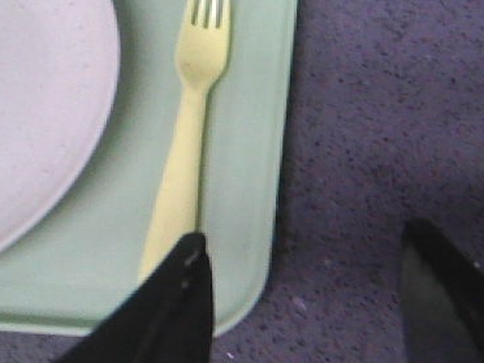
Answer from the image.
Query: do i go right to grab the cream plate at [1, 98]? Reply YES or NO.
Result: NO
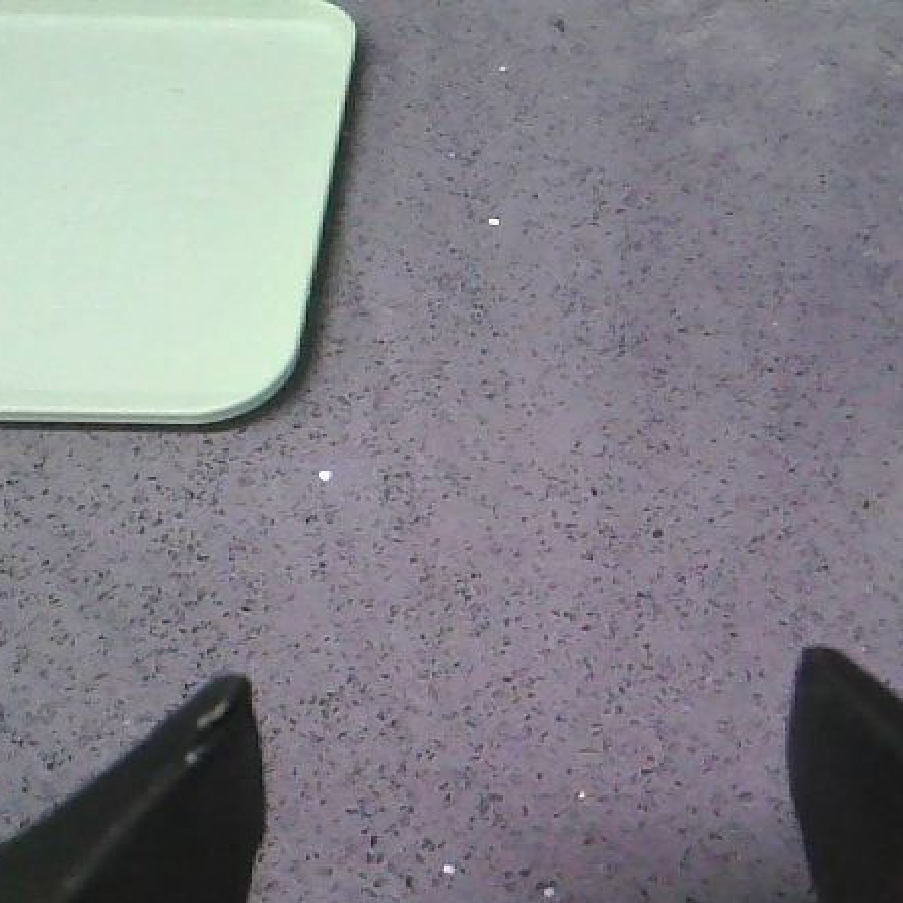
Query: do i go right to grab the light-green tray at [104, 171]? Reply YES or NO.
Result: NO
